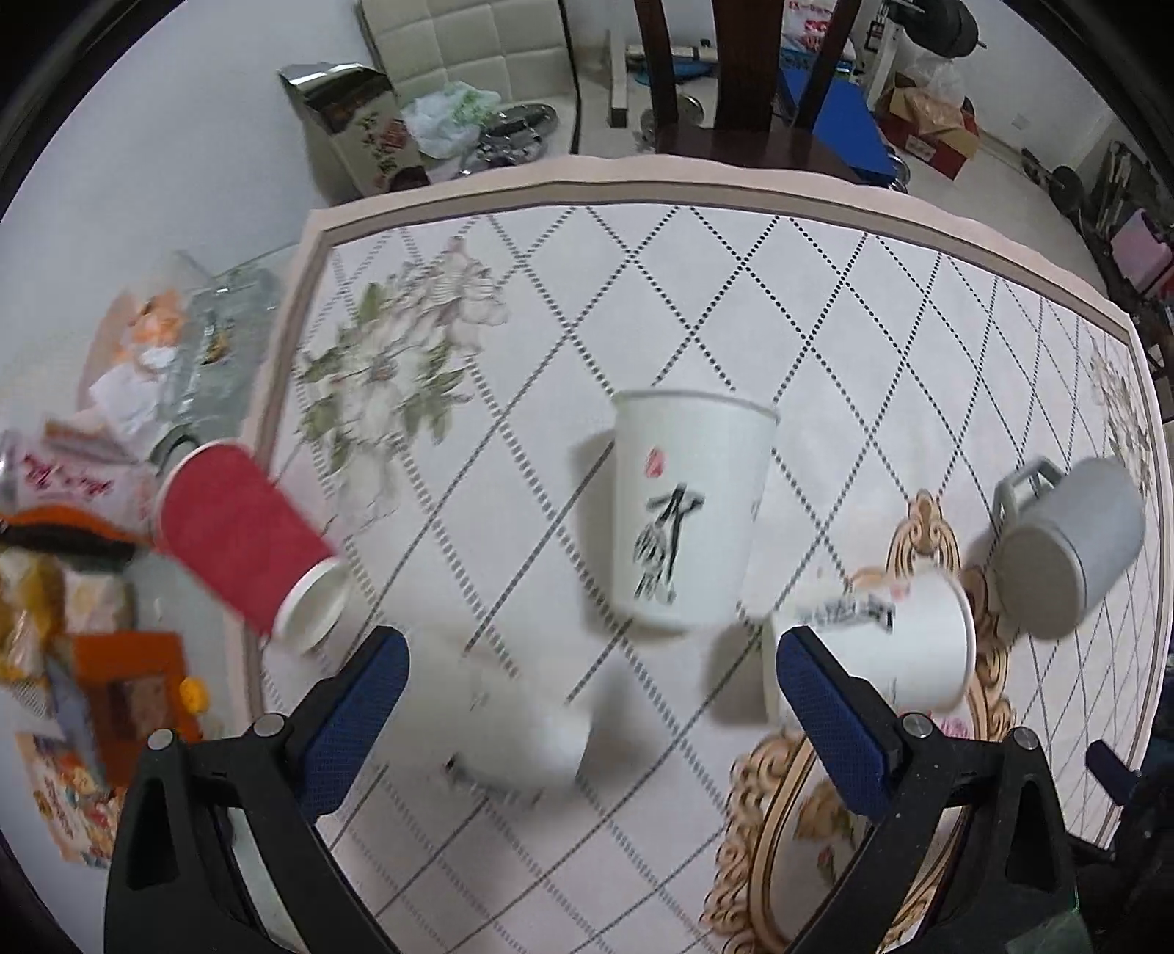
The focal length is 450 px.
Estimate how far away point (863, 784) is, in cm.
6.3
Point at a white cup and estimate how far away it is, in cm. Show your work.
Location: (690, 452)
Edge pixels: (682, 629), (697, 392)
Size in the image = sqrt((697 - 682)**2 + (629 - 392)**2) = 237 px
True size ~ 8.7 cm
Depth = focal length * true size / size in the image = 450 * 8.7 / 237 = 16.5 cm
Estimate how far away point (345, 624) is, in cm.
22.6
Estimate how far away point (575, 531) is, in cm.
22.0
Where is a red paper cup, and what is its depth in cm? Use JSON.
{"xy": [226, 521], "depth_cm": 17.1}
